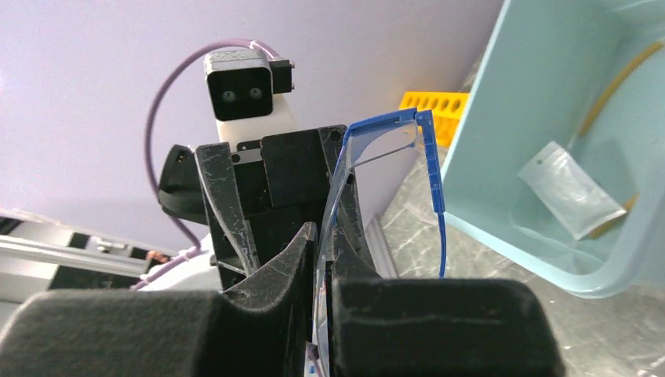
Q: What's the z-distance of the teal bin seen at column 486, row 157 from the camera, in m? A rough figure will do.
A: Roughly 0.39 meters.
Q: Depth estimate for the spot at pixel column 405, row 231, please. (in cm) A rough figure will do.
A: Roughly 70 centimeters.
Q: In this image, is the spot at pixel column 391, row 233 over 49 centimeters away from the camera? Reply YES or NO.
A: YES
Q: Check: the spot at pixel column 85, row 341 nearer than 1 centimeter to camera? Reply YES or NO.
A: NO
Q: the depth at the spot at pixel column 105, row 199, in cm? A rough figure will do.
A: Maybe 71 centimeters.
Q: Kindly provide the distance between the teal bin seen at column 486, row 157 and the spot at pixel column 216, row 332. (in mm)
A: Around 405 millimeters.
